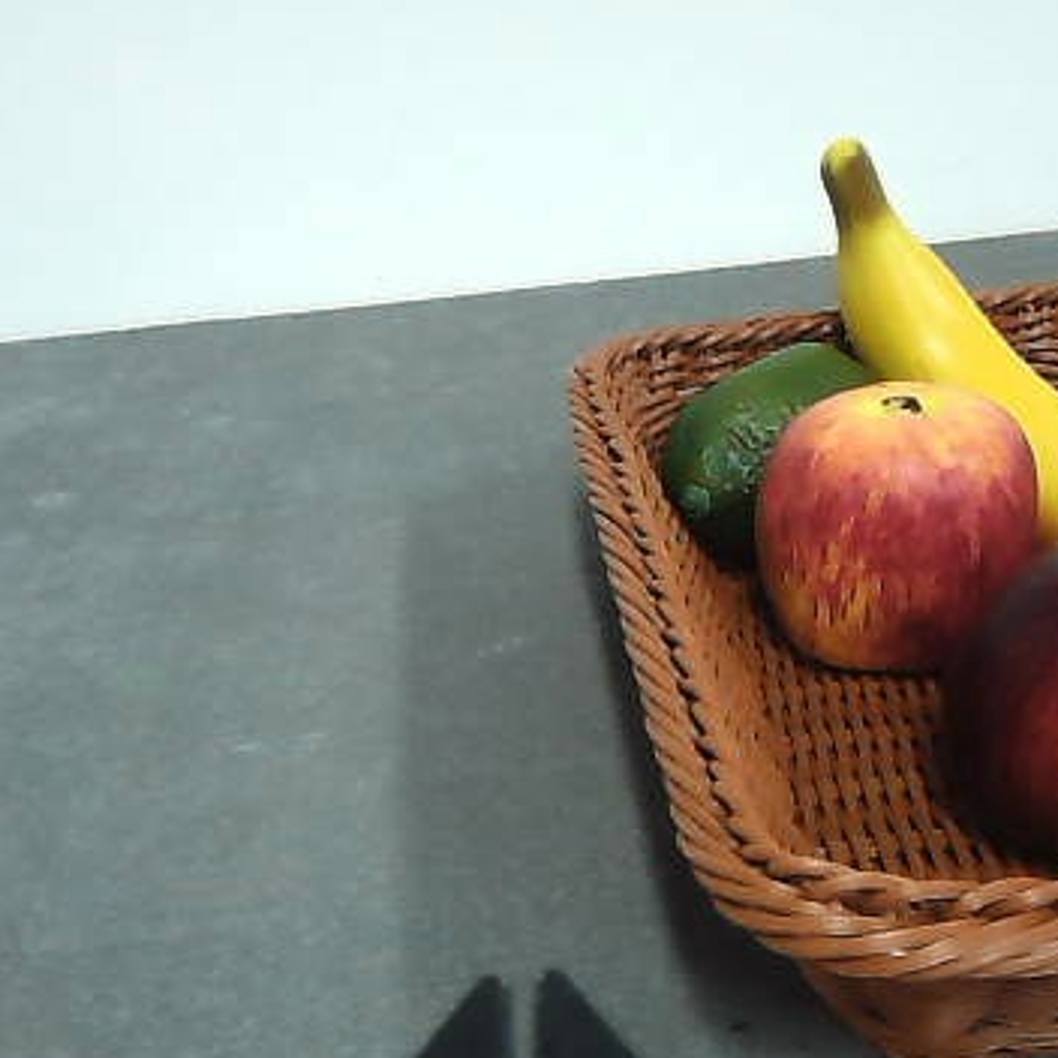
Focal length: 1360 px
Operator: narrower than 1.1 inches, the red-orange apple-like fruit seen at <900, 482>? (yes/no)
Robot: no
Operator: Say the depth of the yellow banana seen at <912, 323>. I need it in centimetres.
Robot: About 39.9 centimetres from the camera.
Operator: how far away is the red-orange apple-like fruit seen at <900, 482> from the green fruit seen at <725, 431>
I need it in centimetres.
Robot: 8.0 centimetres or so.
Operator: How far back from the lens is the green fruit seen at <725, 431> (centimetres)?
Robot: About 39.1 centimetres.
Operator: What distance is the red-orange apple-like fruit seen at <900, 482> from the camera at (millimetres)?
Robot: The red-orange apple-like fruit seen at <900, 482> sits about 321 millimetres away.
